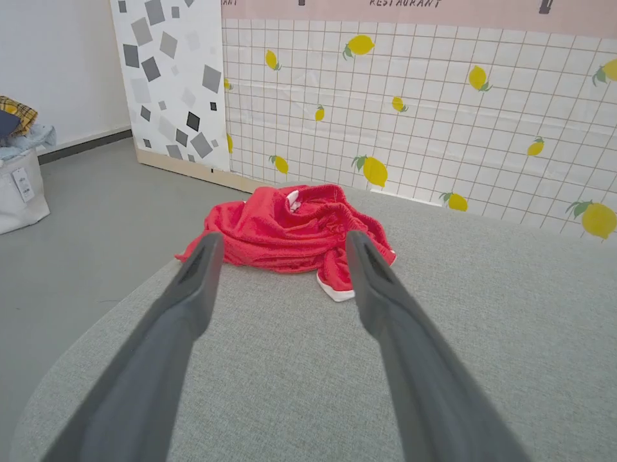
Which is the more faraway one, the spot at pixel (137, 94) or the spot at pixel (189, 443)? the spot at pixel (137, 94)
Estimate how far from the lens the spot at pixel (589, 215) is. 0.877 meters
So which is further, the spot at pixel (72, 32) or the spot at pixel (22, 359)? the spot at pixel (72, 32)
The spot at pixel (450, 256) — depth? 0.386 meters
Range to the spot at pixel (429, 156)? 0.957 meters
Estimate, in the real 3D scene, the distance from the spot at pixel (137, 94) to the spot at pixel (72, 32). 0.513 meters
